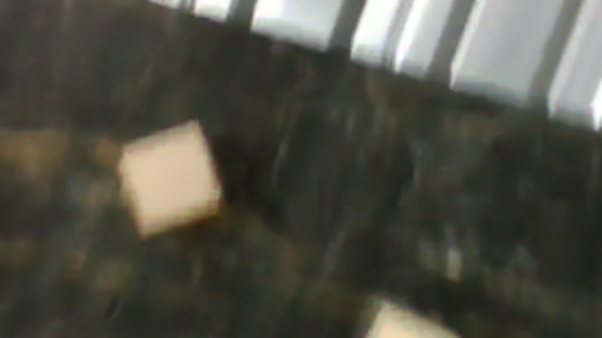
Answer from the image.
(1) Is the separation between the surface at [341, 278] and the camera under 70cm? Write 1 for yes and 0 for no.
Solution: 1
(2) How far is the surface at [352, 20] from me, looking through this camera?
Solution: approx. 37.7cm
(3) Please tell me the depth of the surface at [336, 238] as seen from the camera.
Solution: approx. 37.5cm
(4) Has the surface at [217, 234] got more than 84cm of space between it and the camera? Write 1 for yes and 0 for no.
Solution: 0
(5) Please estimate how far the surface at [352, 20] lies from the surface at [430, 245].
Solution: approx. 9.1cm
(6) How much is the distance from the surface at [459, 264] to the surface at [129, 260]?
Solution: approx. 12.6cm
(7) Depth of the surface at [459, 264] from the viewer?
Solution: approx. 37.4cm
